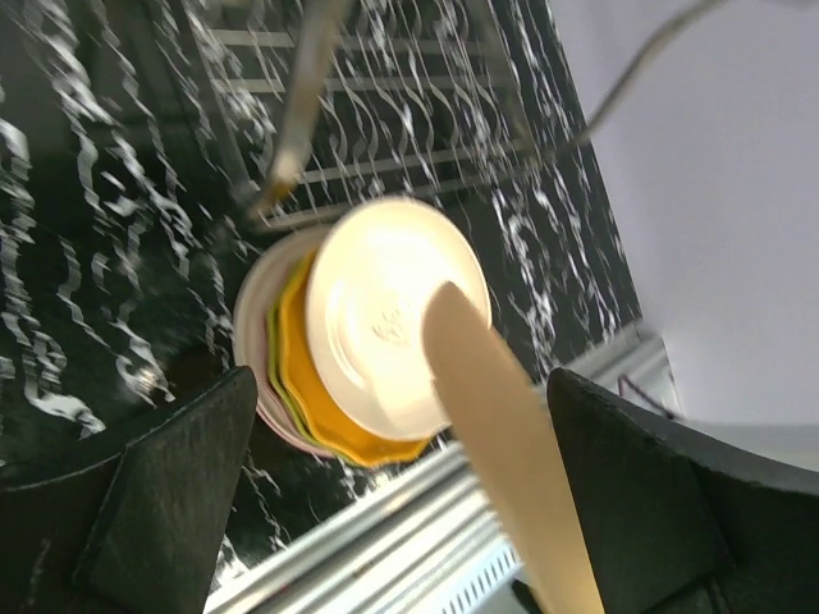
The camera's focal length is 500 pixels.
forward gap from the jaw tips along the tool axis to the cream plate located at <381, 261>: 0.212 metres
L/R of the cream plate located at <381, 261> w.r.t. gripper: left
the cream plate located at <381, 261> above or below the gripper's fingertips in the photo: above
